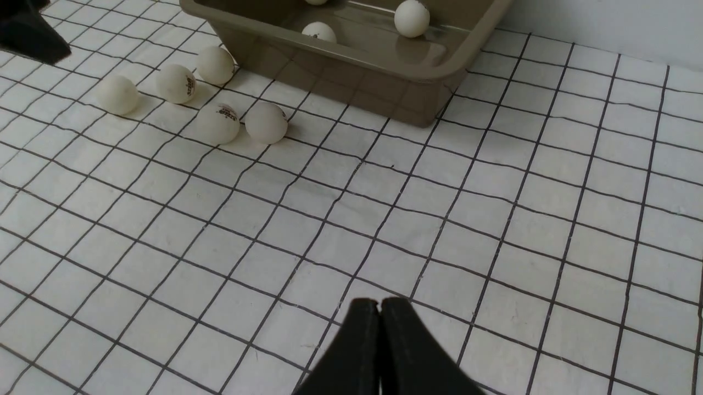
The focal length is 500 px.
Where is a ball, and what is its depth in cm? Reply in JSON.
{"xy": [174, 77], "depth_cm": 52.8}
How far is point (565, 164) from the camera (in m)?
0.458
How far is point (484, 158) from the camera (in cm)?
47.1
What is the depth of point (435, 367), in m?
0.083
